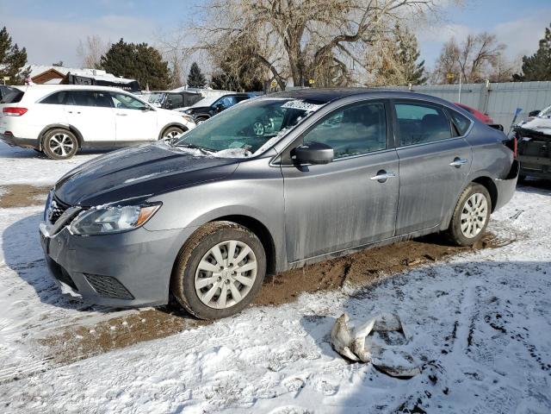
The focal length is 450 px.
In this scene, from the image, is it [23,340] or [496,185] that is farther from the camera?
[496,185]

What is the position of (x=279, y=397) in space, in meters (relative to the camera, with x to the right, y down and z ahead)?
(0.02, 1.06, 2.51)

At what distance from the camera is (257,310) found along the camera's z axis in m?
3.47

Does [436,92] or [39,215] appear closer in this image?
[39,215]

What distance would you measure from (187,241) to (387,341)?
1.52 m

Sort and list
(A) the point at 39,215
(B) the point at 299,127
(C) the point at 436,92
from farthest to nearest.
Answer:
(C) the point at 436,92 > (A) the point at 39,215 > (B) the point at 299,127

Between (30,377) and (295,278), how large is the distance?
7.17 feet

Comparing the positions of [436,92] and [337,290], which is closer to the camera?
[337,290]

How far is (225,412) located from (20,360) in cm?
141

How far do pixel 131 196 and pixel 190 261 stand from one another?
59 centimetres

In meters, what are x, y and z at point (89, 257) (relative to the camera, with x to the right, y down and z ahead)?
(-1.20, 0.33, 2.91)

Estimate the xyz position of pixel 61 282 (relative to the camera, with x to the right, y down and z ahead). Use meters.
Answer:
(-1.51, 0.53, 3.18)

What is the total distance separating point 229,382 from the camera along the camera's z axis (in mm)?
2621

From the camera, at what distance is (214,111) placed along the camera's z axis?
56.9 feet

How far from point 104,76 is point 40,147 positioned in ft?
63.9

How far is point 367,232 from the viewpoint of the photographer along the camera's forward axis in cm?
386

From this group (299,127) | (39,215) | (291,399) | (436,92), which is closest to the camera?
(291,399)

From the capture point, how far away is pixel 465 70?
6391cm

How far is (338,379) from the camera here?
2.65 meters

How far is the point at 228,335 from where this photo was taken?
10.2ft

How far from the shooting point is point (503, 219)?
5945mm

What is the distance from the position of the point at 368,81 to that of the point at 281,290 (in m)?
23.1

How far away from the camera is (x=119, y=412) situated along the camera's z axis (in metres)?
2.36
